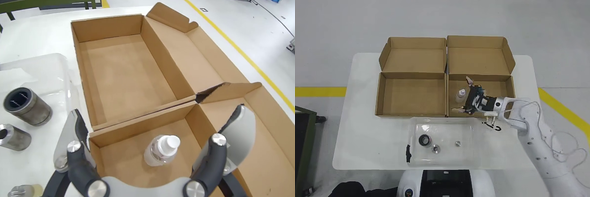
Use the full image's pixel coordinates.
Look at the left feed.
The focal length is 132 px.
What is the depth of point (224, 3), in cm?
220.8
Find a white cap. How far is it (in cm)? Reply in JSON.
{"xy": [162, 151], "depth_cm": 16.1}
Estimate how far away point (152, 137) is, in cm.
28.1
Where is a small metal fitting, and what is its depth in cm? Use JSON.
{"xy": [22, 193], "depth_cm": 17.3}
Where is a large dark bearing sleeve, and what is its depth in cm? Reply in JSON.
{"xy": [28, 107], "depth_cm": 21.4}
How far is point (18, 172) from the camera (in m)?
0.220
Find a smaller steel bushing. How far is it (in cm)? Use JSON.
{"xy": [11, 137], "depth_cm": 20.3}
